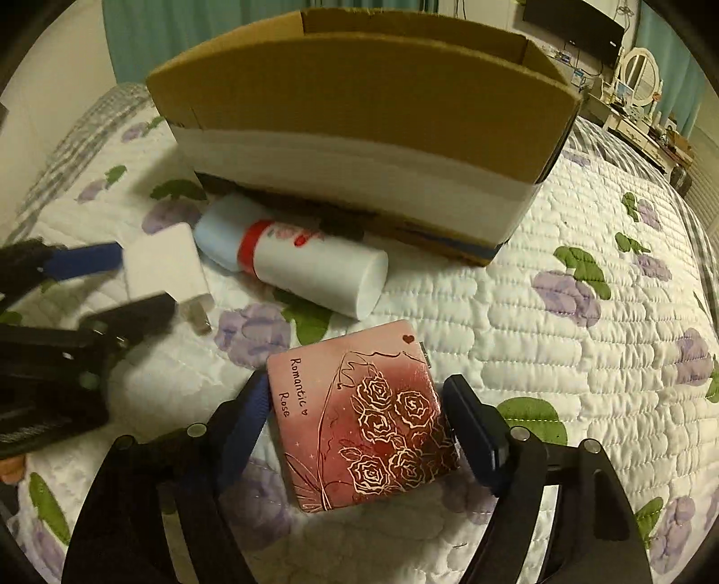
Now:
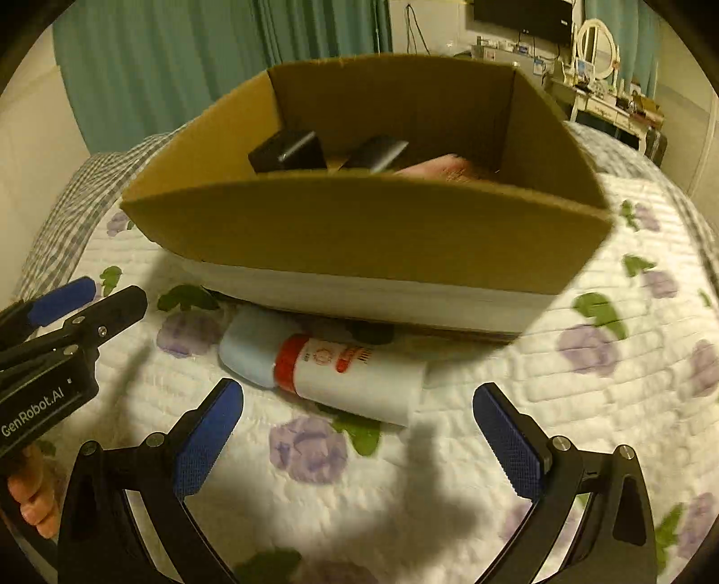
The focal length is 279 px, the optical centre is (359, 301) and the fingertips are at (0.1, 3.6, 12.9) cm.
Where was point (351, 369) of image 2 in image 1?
[308, 245]
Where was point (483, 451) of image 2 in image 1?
[435, 370]
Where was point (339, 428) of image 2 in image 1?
[288, 318]
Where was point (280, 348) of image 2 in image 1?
[249, 228]
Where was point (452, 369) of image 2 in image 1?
[416, 277]
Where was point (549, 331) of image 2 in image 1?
[525, 267]
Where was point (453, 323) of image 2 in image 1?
[422, 213]
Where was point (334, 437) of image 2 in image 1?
[281, 325]
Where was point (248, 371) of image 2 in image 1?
[217, 253]
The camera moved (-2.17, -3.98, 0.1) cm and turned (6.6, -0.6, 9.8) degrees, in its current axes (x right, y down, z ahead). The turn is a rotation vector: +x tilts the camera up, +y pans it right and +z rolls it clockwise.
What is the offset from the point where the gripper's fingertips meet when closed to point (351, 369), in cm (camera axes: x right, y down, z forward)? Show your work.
Match in image 1: (308, 245)
Lens distortion: small
Without the rotation = (308, 245) rotated by (-6.6, 0.6, -9.8) degrees = (306, 287)
Parallax in y = 287 - 369 = -82 px
Pixels from centre = 287 - 301 = -14 px
Depth = (focal length · move down - pixels from centre · move ahead) / parallax = (279 · (-3.98) - (-14) · 0.1) / (-82) = (-1110.42 - (-1.4)) / (-82) = -1109.02 / (-82) = 13.5 cm
Right of the camera = (x - centre x) · depth / focal length = (351 - 359) · 13.5 / 279 = -0.4 cm
Down from the camera = (y - centre y) · depth / focal length = (369 - 301) · 13.5 / 279 = 3.3 cm
From the fingertips = (right, down, depth) - fingertips = (-0.4, 3.3, 13.5) - (0.1, 3.6, 12.9) = (-0.5, -0.3, 0.6) cm
Between the fingers? maybe
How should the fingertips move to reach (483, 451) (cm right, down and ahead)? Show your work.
Match in image 1: (435, 370)
Lens distortion: too large to triangulate
Estimated depth ≈ 11.9 cm
Right of the camera ≈ 6.5 cm
Down from the camera ≈ 7.8 cm
From the fingertips = (right, down, depth) - fingertips = (6.5, 7.8, 11.9) - (0.1, 3.6, 12.9) = (6.4, 4.2, -1.0) cm
Between the fingers? no
